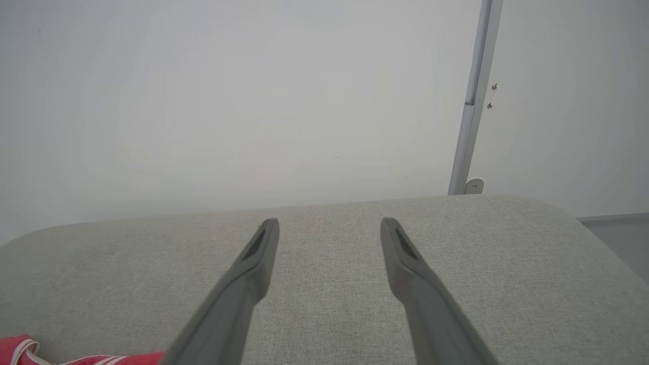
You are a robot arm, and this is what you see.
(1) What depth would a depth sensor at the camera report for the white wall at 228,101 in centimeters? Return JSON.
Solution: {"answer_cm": 48.9}
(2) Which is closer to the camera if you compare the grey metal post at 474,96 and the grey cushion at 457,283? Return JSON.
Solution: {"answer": "grey cushion"}
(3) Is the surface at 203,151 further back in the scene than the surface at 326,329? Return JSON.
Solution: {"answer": true}
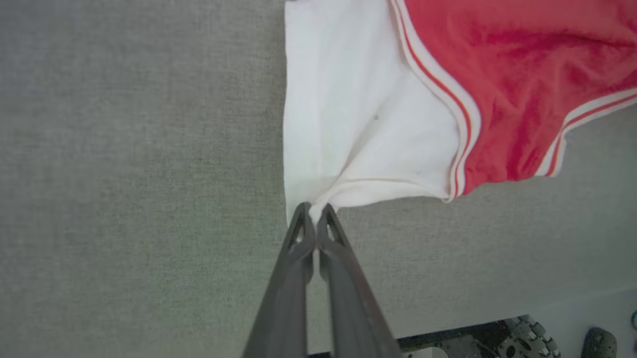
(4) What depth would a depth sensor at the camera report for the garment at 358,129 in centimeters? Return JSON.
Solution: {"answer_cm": 13.3}
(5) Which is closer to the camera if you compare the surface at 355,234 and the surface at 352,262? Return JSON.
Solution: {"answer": "surface at 352,262"}
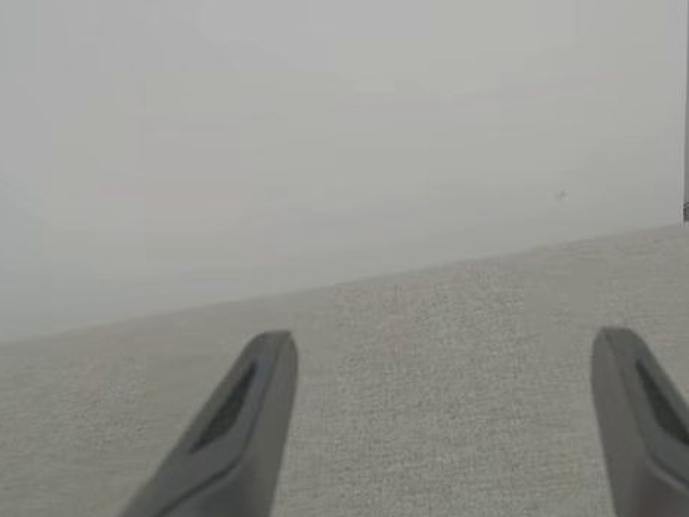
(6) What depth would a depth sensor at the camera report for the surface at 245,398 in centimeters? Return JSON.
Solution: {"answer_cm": 9.4}
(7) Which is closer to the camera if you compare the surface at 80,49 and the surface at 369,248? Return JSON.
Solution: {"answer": "surface at 80,49"}
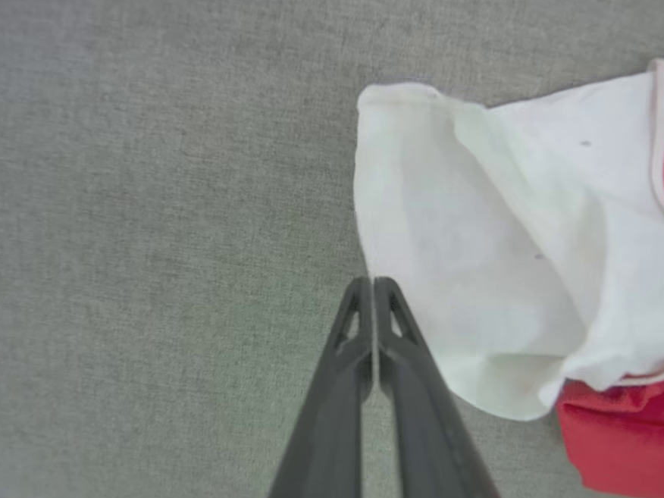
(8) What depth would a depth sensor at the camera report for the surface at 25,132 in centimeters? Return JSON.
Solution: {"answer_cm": 15.5}
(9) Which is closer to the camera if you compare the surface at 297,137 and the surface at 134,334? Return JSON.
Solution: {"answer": "surface at 297,137"}
